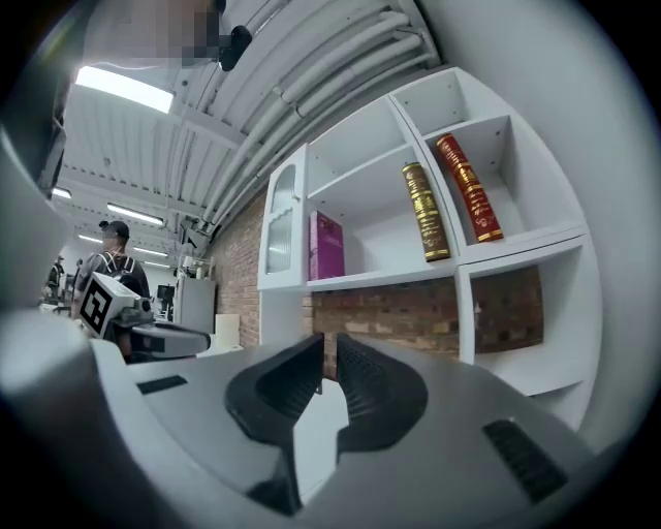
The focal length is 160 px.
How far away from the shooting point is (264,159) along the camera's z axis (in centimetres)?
133.6

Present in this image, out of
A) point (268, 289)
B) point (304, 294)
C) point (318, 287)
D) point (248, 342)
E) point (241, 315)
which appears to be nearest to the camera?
point (318, 287)

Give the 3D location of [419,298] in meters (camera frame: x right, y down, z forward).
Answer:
(0.332, 0.140, 0.530)

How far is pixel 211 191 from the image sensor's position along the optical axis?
2.107 metres

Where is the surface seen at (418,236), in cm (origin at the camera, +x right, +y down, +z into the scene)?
(31.4, -8.8, 51.2)

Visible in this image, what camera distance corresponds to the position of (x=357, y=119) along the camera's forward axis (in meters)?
0.501

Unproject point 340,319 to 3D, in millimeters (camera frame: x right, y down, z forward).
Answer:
(46, 288, 731)

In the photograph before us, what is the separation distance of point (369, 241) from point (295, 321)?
53.3 centimetres

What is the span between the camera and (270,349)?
78 mm

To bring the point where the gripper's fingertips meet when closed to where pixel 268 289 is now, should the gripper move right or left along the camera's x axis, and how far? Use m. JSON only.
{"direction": "left", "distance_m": 0.253}

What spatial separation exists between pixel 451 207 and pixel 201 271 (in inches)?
118.94

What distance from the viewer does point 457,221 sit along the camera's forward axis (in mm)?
250

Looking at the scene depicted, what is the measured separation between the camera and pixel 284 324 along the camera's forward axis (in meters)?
0.700

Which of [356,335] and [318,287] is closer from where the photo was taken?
[318,287]

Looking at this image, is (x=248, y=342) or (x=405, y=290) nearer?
(x=405, y=290)

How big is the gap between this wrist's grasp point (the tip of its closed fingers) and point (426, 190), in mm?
331

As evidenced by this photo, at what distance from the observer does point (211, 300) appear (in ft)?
6.870

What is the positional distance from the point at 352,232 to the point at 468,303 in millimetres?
530

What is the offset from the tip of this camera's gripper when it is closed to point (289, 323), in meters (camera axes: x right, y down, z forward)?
(-0.196, 0.259, 0.620)

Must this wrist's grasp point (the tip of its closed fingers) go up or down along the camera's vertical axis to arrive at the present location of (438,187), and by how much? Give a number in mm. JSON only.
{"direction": "up", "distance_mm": 211}

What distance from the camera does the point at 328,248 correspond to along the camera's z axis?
1.773 feet

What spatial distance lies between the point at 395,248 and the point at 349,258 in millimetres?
200

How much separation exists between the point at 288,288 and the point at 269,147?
1.321 meters

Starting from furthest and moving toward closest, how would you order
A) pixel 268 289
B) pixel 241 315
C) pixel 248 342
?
pixel 241 315
pixel 248 342
pixel 268 289

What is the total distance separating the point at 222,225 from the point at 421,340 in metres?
3.406

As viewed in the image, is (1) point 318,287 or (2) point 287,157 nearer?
(1) point 318,287

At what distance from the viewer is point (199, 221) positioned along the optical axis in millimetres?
2400
